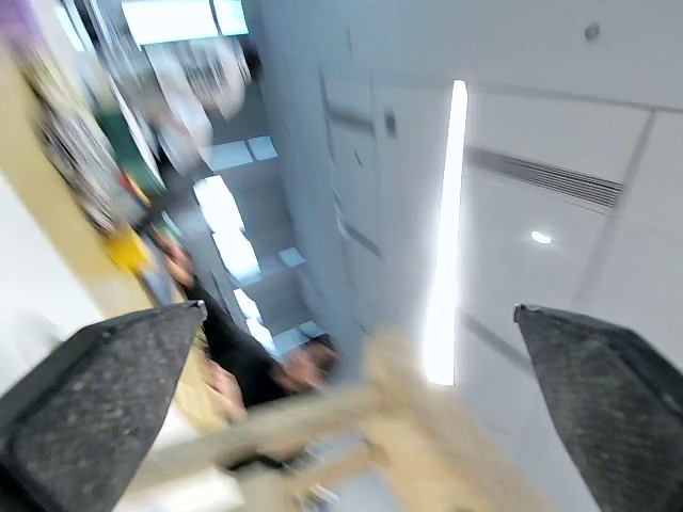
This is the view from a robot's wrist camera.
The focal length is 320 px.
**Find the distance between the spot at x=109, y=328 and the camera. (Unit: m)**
~0.063 m.

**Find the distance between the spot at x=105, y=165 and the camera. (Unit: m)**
~0.586 m.

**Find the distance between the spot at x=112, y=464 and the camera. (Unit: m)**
~0.061 m.

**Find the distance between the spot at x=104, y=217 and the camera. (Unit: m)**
~0.521 m.

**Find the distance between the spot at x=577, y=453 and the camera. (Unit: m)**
~0.070 m.

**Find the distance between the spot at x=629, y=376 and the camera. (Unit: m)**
~0.058 m.

